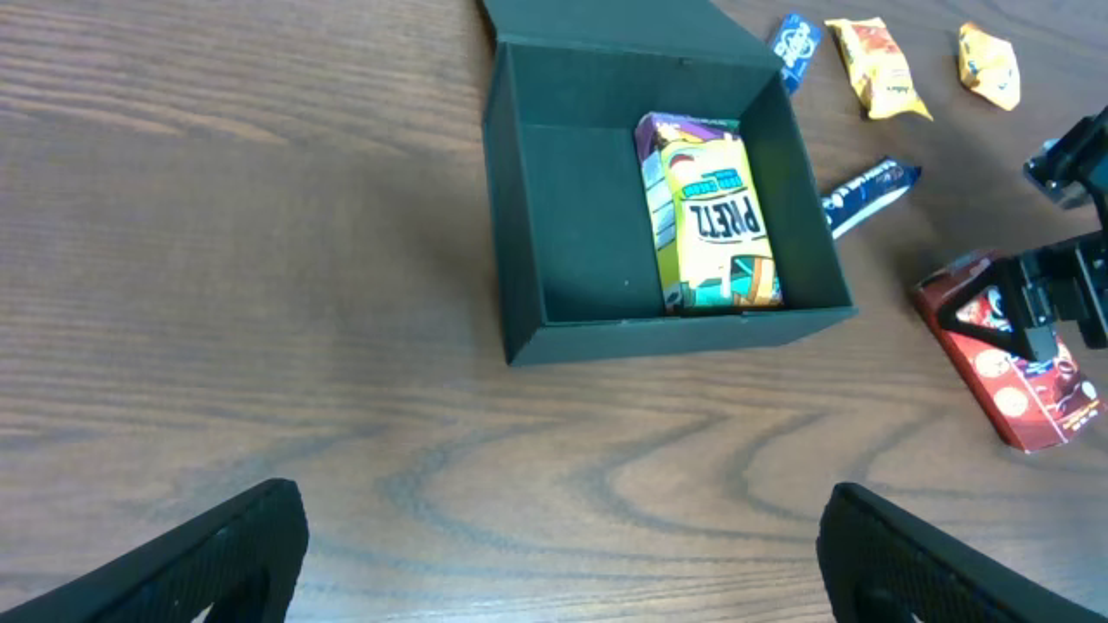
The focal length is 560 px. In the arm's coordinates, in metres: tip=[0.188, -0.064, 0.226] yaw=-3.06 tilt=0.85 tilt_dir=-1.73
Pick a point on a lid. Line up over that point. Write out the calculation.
Lid: at (663, 26)
Where the gripper would land: (440, 518)
Error right in the image ≈ 0.122 m
Error up in the image ≈ 0.325 m
Image right, in the arm's axes = (cos(yaw), sin(yaw)) = (cos(-3.06), sin(-3.06)) = (-0.997, -0.082)
Image up, in the arm's axes = (-sin(yaw), cos(yaw)) = (0.082, -0.997)
Move = error right × image right + error up × image up = 0.122 × (-0.997, -0.082) + 0.325 × (0.082, -0.997) = (-0.095, -0.334) m
Goal = tip + move = (0.188, -0.064) + (-0.095, -0.334) = (0.093, -0.398) m
Distance to move = √((-0.095)² + (-0.334)²) = 0.347 m
Lined up before the move (within 0.02 m)? 0.347 ≥ 0.02, so no
